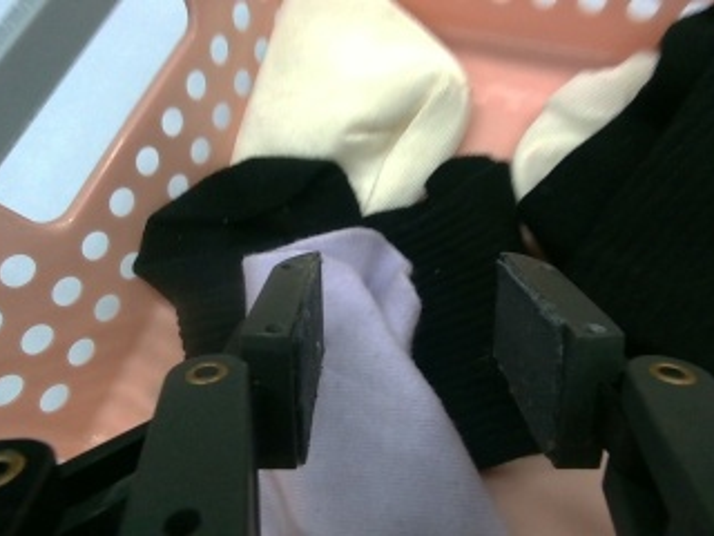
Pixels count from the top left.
camera range to the surface at (344, 461) - 0.100m
estimated 3D distance, the surface at (389, 492) to the surface at (344, 461) - 0.011m
the lilac sock near (373, 403) camera depth - 0.097m
viewer distance to the surface at (389, 492) - 0.097m
real distance the lilac sock near (373, 403) to the surface at (88, 385) - 0.103m
